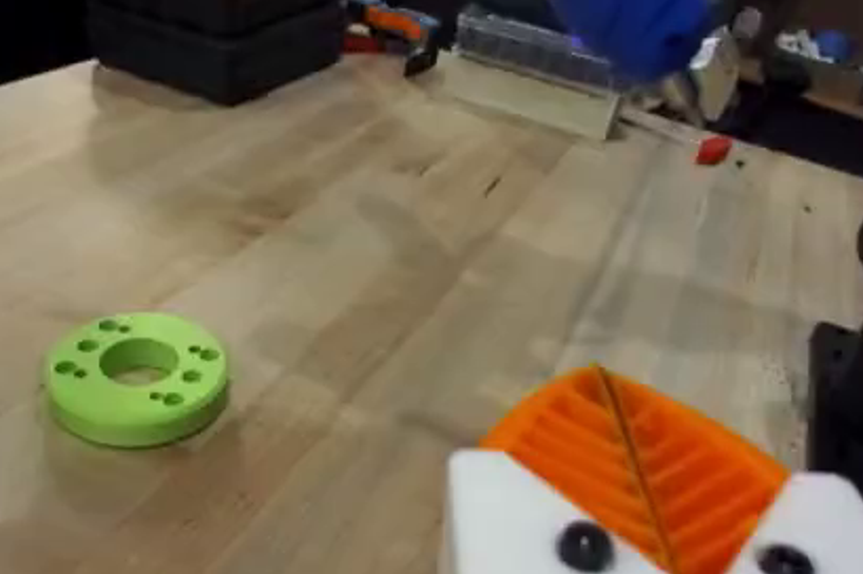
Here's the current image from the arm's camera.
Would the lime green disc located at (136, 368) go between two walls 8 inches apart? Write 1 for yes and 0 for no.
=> 1
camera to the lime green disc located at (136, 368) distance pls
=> 16 inches
